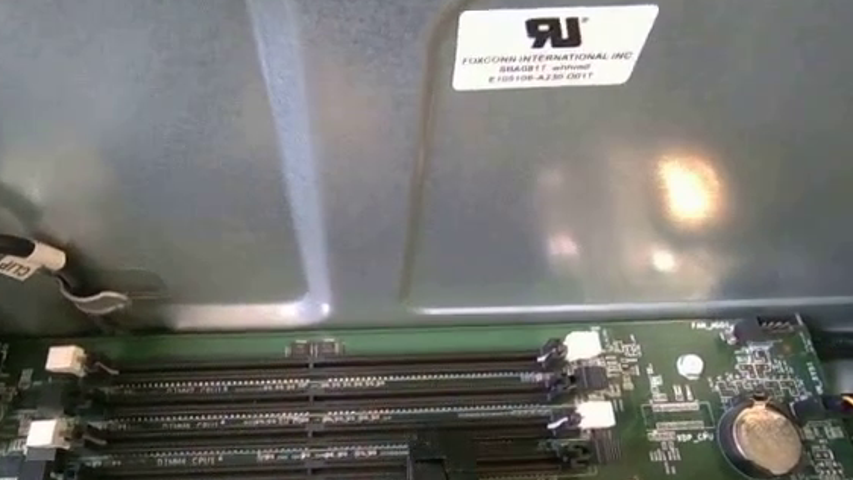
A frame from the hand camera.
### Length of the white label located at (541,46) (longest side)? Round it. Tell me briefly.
0.03 meters, roughly.

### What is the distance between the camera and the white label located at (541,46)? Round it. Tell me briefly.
About 0.09 meters.

